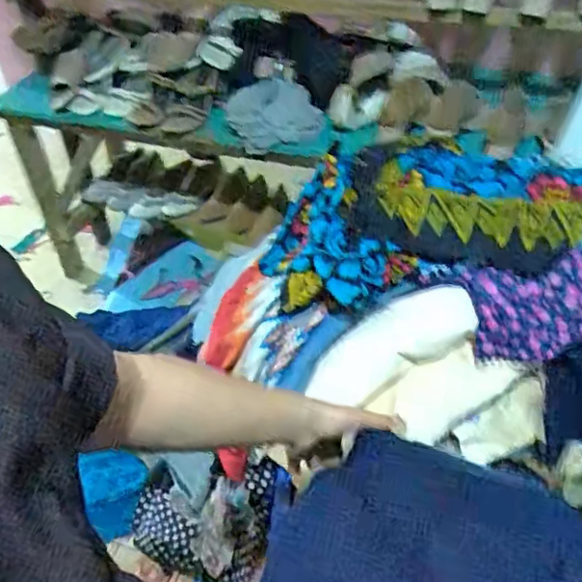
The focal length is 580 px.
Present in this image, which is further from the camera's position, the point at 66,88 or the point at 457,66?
the point at 66,88

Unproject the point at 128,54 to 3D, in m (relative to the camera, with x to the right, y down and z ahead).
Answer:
(-0.360, -0.525, 1.296)

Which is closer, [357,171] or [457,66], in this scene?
[357,171]

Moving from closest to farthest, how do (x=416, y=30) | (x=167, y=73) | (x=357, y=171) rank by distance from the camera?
(x=357, y=171) → (x=416, y=30) → (x=167, y=73)

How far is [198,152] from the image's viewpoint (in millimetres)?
1247

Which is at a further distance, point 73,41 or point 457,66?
point 73,41

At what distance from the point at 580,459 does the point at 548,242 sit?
1.041 ft

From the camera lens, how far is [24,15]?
4.206 feet

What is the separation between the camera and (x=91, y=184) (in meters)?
1.685

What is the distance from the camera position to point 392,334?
0.752 metres

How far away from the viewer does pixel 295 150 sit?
3.889 feet

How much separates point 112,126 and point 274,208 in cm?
51.3

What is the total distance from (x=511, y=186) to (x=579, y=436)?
35.7 cm

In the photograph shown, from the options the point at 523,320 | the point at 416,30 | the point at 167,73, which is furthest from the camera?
the point at 167,73

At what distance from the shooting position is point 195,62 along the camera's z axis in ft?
4.128

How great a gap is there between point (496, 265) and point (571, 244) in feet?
0.315

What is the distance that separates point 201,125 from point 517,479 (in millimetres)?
914

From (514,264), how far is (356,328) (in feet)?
0.706

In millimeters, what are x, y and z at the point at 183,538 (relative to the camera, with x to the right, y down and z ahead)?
(-214, 493, 1168)

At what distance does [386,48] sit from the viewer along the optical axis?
116.2cm

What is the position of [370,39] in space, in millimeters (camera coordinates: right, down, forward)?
(158, -499, 1154)

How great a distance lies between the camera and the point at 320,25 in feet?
3.908

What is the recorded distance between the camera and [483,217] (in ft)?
2.411
